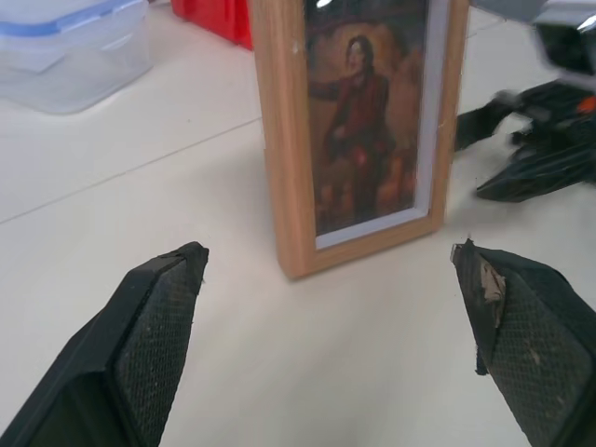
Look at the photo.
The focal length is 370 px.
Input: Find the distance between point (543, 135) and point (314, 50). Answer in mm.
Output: 190 millimetres
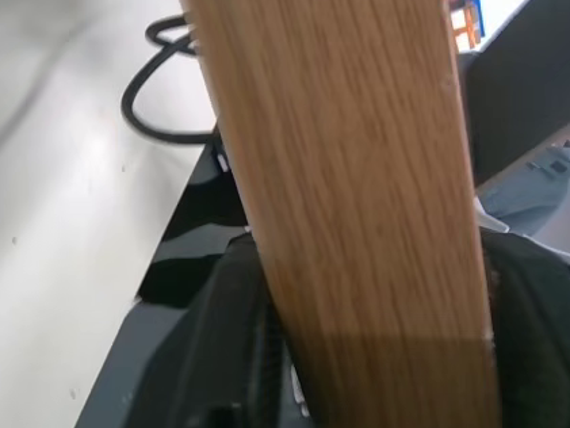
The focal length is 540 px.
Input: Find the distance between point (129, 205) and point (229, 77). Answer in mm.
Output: 259 millimetres
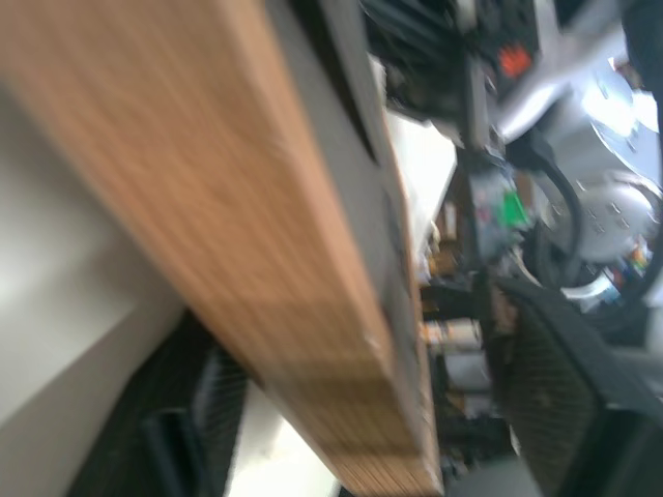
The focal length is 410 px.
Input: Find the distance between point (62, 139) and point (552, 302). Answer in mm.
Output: 84 millimetres
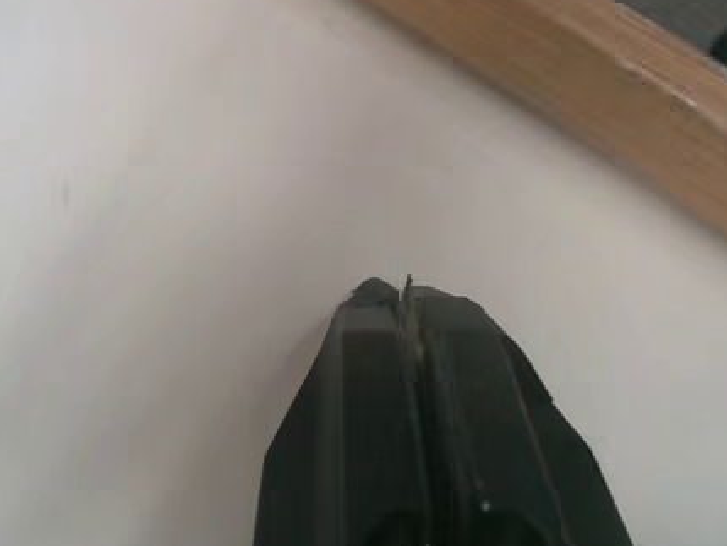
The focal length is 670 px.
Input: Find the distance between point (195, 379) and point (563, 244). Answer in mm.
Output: 63 millimetres
